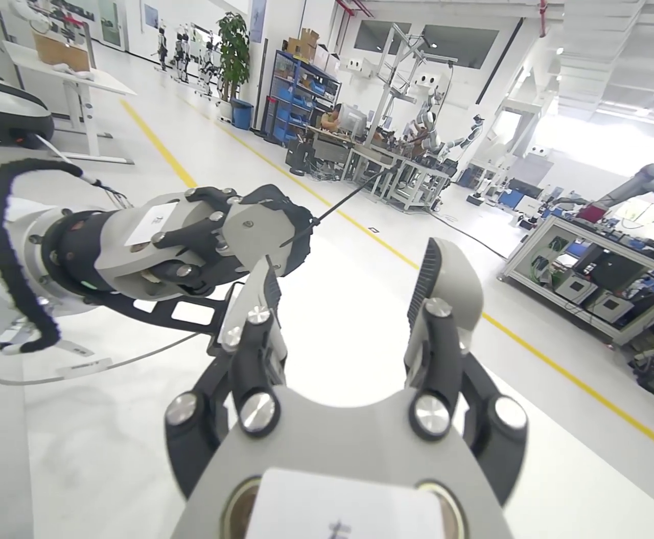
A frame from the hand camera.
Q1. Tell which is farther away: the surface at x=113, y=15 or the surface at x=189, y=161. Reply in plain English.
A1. Seen from the camera, of the surface at x=113, y=15 and the surface at x=189, y=161 the further one is the surface at x=113, y=15.

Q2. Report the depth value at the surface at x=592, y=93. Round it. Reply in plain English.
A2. The camera sees the surface at x=592, y=93 at a depth of 4.4 m.

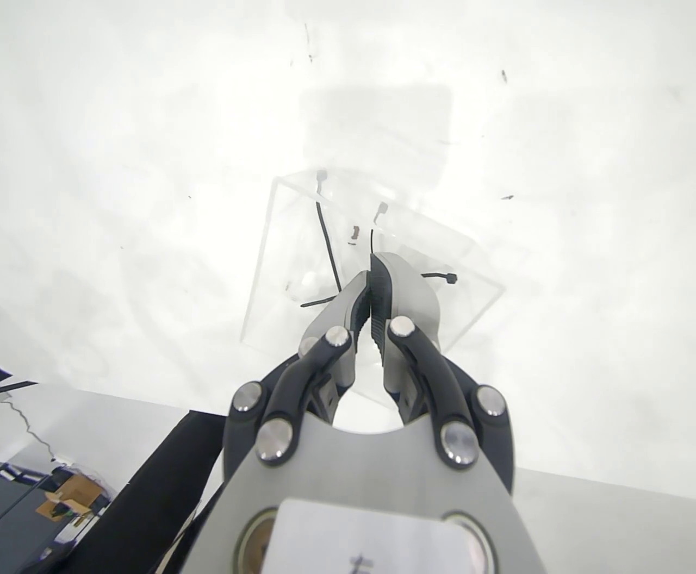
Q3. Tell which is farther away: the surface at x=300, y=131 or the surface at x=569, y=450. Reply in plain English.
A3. Seen from the camera, of the surface at x=300, y=131 and the surface at x=569, y=450 the further one is the surface at x=569, y=450.

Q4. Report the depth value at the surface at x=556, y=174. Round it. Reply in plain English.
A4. The camera sees the surface at x=556, y=174 at a depth of 0.1 m.

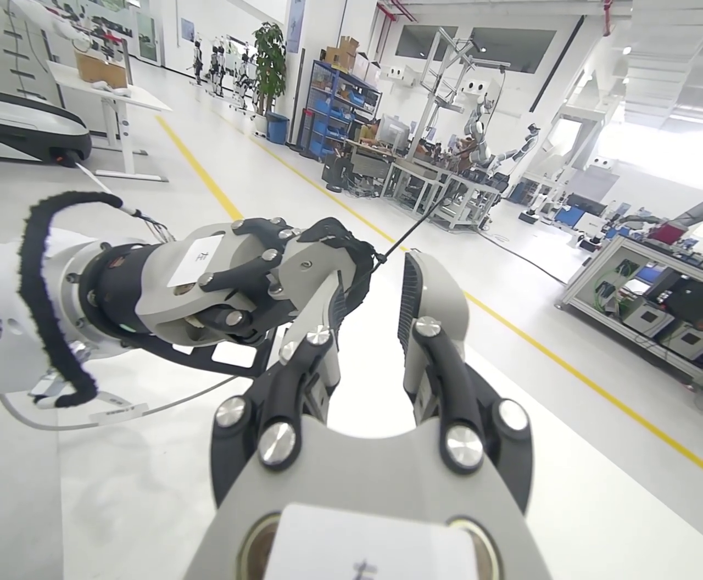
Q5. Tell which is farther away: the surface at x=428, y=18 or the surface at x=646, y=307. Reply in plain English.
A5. Seen from the camera, of the surface at x=428, y=18 and the surface at x=646, y=307 the further one is the surface at x=428, y=18.

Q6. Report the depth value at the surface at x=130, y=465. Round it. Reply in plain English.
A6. The camera sees the surface at x=130, y=465 at a depth of 0.2 m.

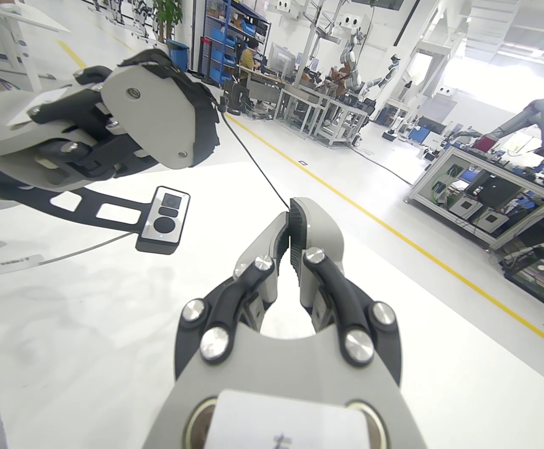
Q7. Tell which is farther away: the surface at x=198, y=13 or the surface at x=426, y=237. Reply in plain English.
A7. Seen from the camera, of the surface at x=198, y=13 and the surface at x=426, y=237 the further one is the surface at x=198, y=13.

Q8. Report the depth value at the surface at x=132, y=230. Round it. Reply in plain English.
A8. The camera sees the surface at x=132, y=230 at a depth of 0.2 m.

